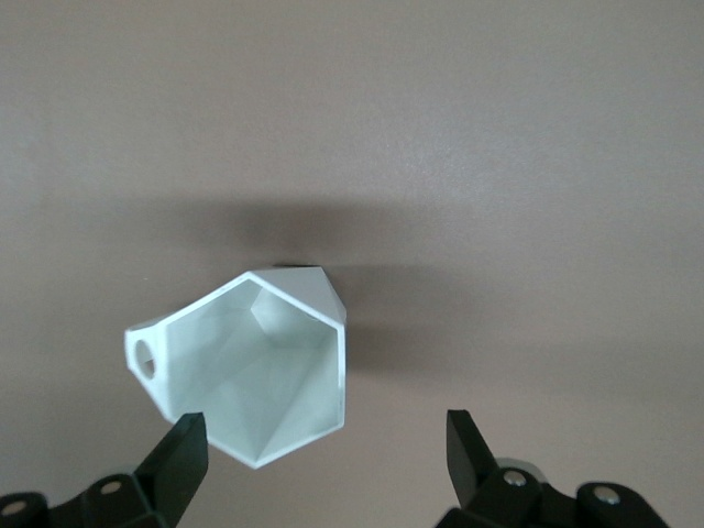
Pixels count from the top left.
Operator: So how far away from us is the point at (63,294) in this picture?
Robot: 11.3 inches
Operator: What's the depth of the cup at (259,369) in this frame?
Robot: 9.7 inches
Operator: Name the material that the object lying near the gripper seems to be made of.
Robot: Probably white plastic
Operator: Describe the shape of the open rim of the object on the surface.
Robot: The rim is angular with straight sides, roughly a polygon, and has a pointed tab at one corner with a round hole in it.
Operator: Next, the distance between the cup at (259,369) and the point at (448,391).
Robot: 4.9 inches
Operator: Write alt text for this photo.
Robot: A white, faceted, hollow object with a small round hole at one corner lies on a plain greyish-brown surface, with two black gripper fingers at the bottom edge.
